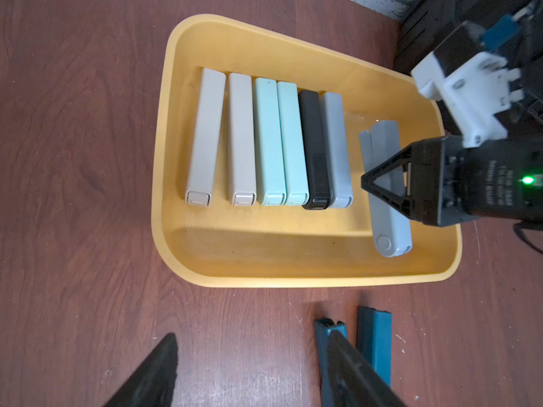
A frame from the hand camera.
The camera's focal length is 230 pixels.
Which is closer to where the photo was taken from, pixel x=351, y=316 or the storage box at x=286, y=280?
The storage box at x=286, y=280, by the look of it.
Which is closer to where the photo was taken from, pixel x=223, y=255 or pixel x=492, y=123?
Pixel x=492, y=123, by the look of it.
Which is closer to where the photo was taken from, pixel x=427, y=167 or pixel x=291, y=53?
Pixel x=427, y=167, by the look of it.
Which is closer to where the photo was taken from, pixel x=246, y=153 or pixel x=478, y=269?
Pixel x=246, y=153, by the look of it.
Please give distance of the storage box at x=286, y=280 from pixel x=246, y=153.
Roughly 5.2 inches.
